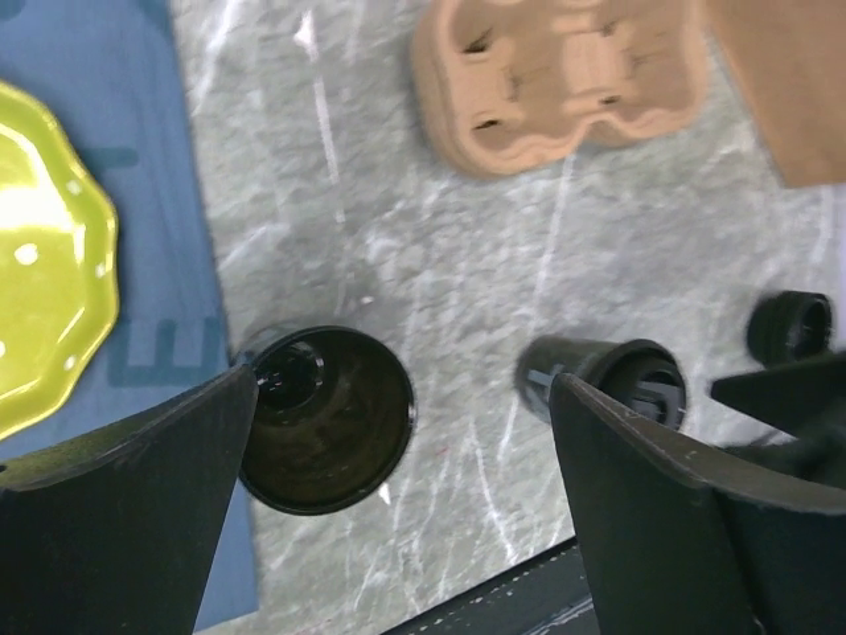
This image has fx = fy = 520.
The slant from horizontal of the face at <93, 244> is 31 degrees.
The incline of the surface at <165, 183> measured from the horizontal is 1 degree.
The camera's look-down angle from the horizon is 62 degrees.
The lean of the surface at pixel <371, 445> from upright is 7 degrees.
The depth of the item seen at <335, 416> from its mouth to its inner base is 0.089 m.
